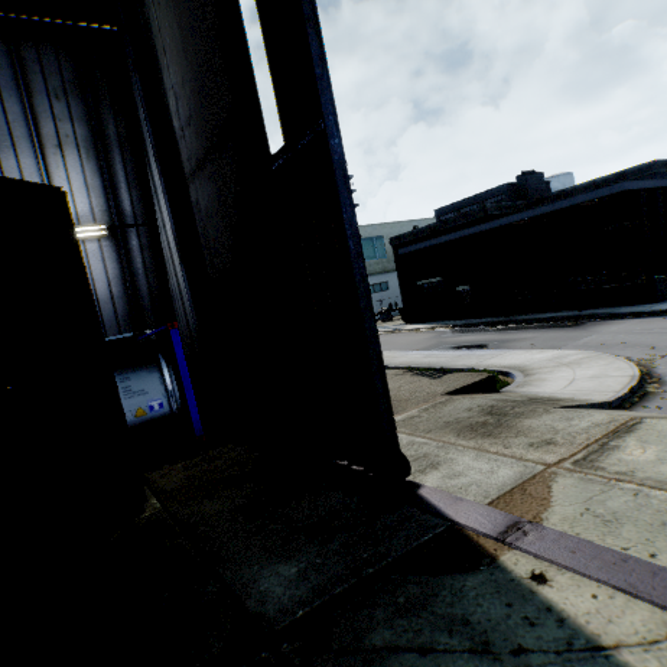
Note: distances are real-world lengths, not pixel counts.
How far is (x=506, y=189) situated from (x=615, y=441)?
28.8 meters

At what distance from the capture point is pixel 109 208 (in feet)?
43.9

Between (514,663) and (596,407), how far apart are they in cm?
769

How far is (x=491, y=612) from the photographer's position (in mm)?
3779

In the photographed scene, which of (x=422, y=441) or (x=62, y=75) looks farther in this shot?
(x=62, y=75)

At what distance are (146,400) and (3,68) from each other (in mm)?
8783

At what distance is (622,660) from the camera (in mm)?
3086

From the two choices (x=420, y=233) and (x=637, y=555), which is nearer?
(x=637, y=555)

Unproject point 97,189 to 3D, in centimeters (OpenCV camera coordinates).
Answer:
(-655, -396, 1315)

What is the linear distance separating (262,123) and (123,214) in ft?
26.2

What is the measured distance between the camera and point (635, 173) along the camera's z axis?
1013 inches

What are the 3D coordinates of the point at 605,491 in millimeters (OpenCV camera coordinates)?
(3219, 1878, 5333)

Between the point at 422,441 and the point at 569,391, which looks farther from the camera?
the point at 569,391

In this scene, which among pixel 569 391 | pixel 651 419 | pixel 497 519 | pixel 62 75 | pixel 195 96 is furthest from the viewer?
pixel 62 75

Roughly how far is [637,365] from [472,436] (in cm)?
786

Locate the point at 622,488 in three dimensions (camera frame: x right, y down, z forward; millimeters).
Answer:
(3414, 1838, 5317)

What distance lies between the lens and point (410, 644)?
142 inches

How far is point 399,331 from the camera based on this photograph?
116 feet

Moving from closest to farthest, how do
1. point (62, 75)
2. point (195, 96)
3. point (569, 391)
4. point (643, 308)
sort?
1. point (195, 96)
2. point (569, 391)
3. point (62, 75)
4. point (643, 308)

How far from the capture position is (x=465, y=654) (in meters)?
3.40

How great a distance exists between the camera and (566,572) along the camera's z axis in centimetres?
409

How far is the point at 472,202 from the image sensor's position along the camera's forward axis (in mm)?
34474

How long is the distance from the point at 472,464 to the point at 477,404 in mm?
3182
